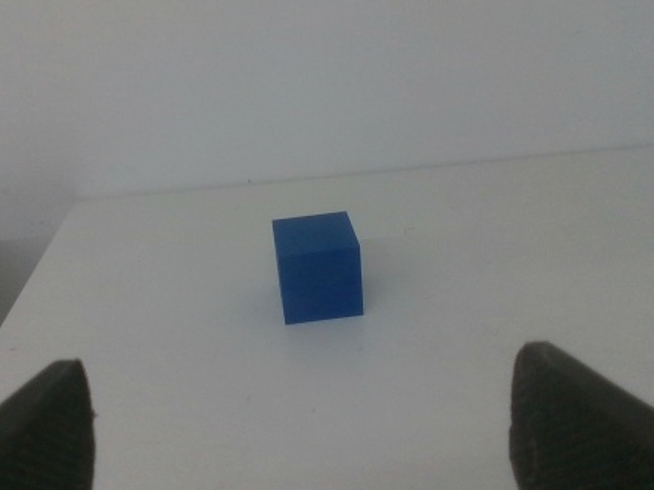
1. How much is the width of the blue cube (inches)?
1.9 in
